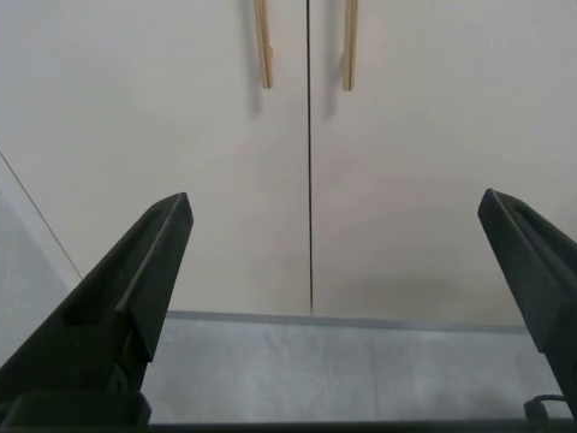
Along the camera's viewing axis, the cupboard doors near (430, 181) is 45.1 centimeters out.
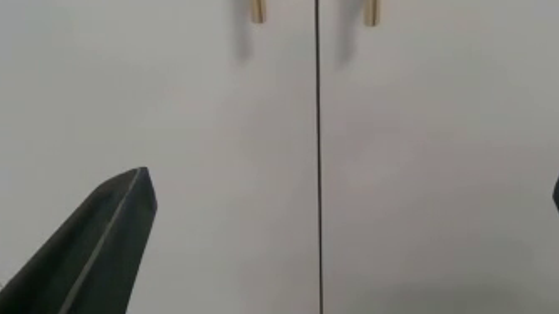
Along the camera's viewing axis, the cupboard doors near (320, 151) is 47.1 centimeters out.
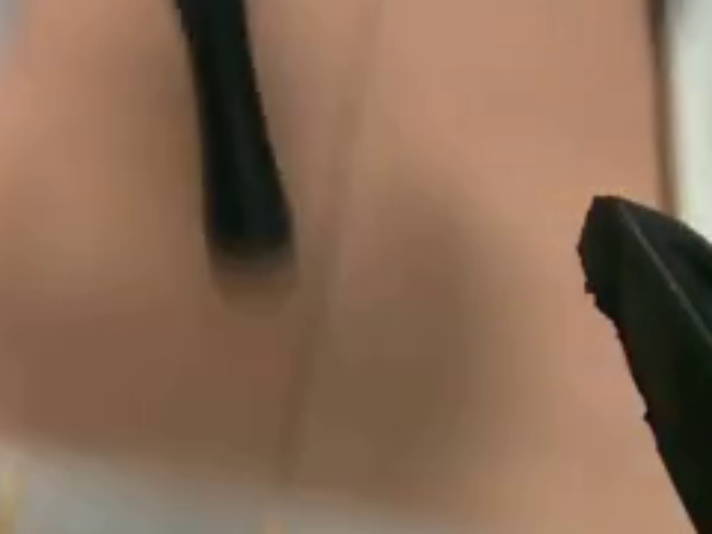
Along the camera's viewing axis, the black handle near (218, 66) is 22.7 centimeters out.
